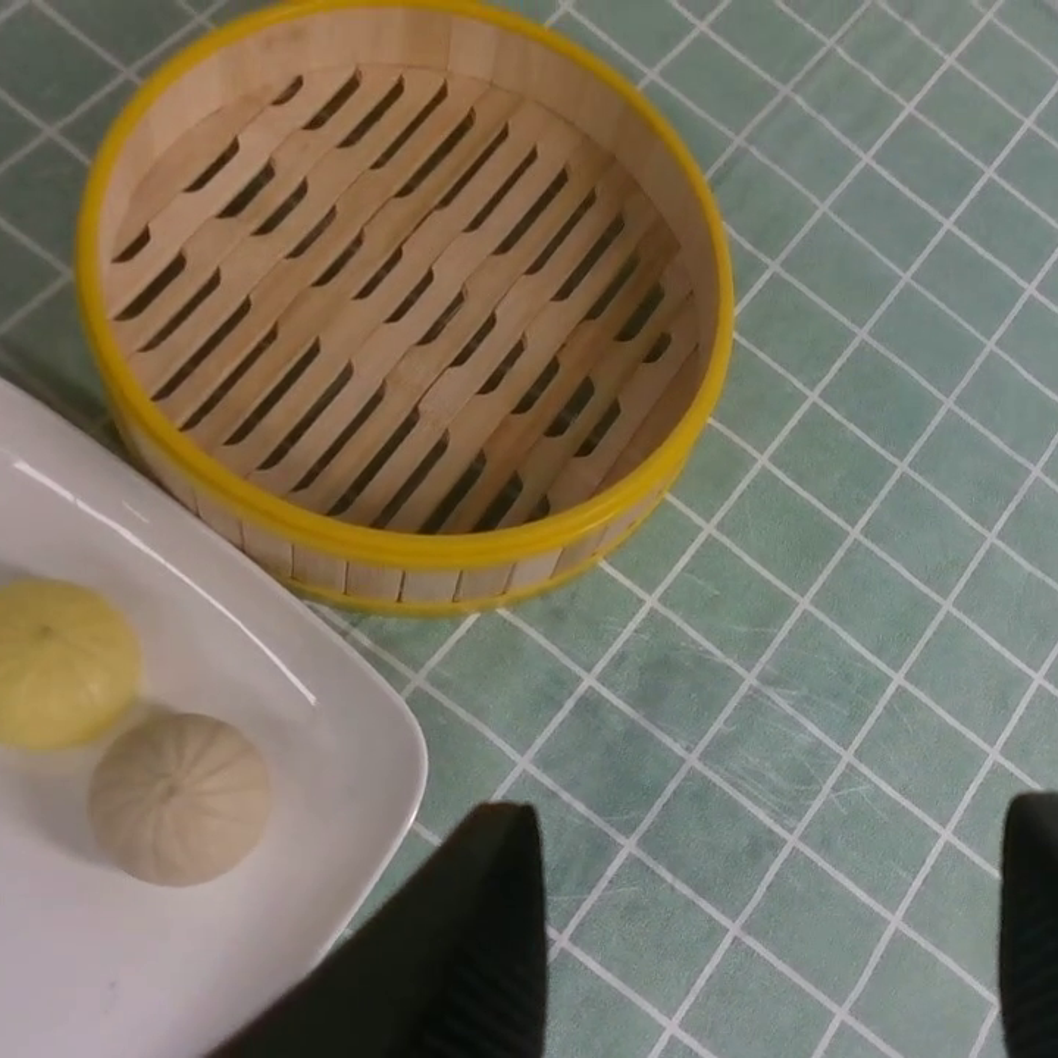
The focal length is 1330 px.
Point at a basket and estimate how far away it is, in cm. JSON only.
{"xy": [410, 276], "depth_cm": 50.2}
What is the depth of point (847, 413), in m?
0.562
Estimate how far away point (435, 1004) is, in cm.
8.3
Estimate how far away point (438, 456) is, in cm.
48.3
